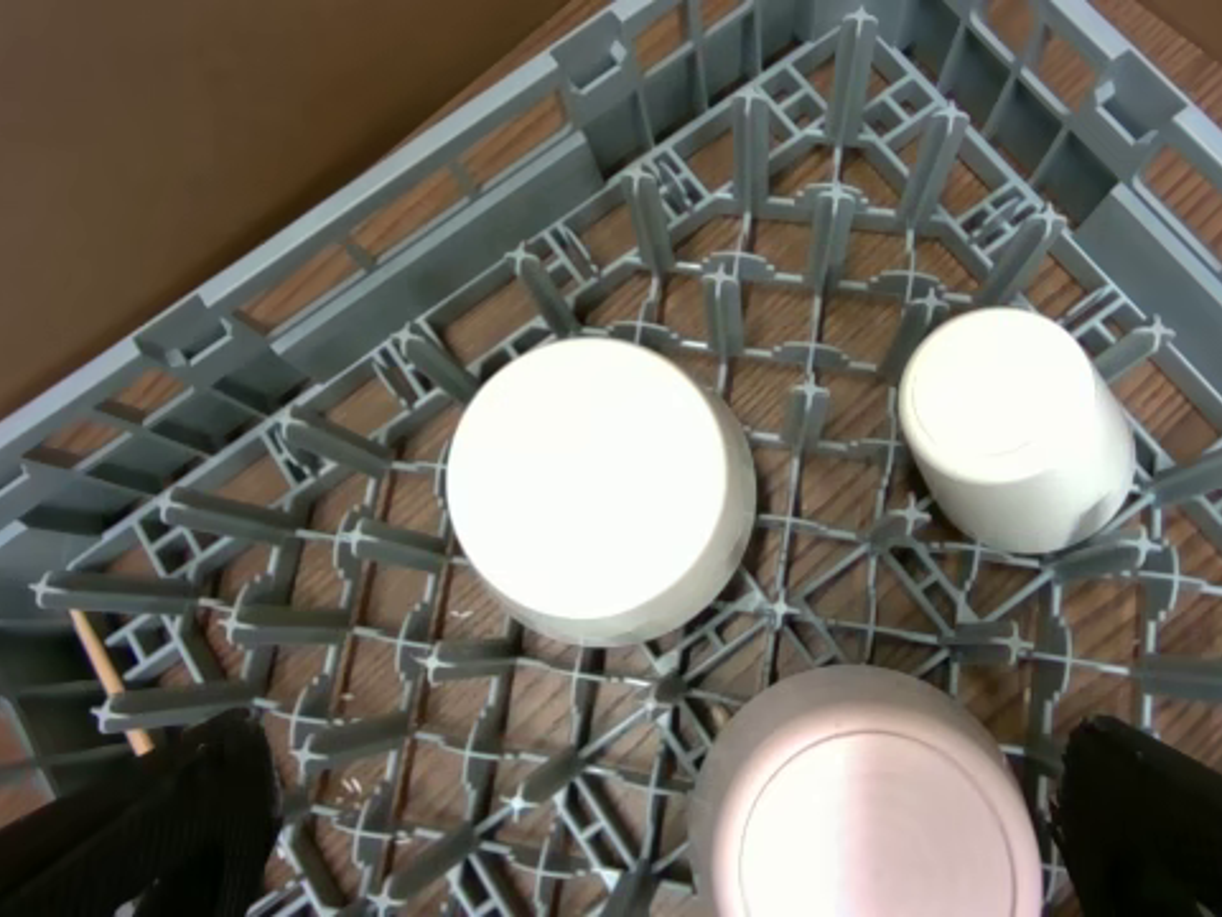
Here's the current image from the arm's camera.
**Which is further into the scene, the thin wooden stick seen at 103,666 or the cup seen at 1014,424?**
the thin wooden stick

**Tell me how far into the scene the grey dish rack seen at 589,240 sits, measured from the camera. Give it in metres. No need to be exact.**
I'd say 0.40 metres.

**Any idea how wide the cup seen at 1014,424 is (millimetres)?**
Roughly 60 millimetres.

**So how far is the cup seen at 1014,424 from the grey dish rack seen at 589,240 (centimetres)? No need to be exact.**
23 centimetres or so.

